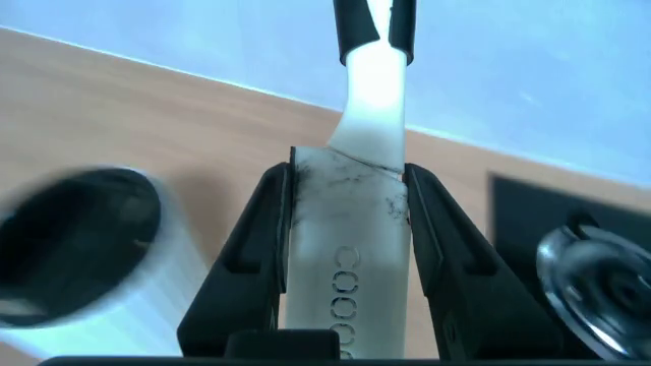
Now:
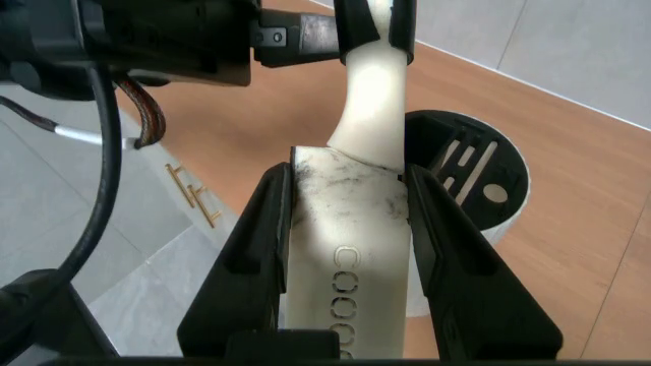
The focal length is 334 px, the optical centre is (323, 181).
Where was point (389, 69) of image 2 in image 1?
moved
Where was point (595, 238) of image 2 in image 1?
hidden
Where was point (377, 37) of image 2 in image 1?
moved
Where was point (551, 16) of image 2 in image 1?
[287, 45]
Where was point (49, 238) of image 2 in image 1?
out of view
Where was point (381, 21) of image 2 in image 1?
moved
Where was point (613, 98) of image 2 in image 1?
hidden
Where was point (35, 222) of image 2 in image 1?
out of view
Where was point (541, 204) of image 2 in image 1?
hidden
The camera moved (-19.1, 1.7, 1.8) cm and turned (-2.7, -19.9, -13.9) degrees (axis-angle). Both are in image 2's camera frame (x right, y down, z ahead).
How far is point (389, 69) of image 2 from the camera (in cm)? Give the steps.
Match in image 1: it moved, so can't triangulate
Depth by eye ≈ 12.3 cm
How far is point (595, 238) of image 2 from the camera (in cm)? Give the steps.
Match in image 1: hidden, so can't triangulate
Depth by eye ≈ 46.5 cm
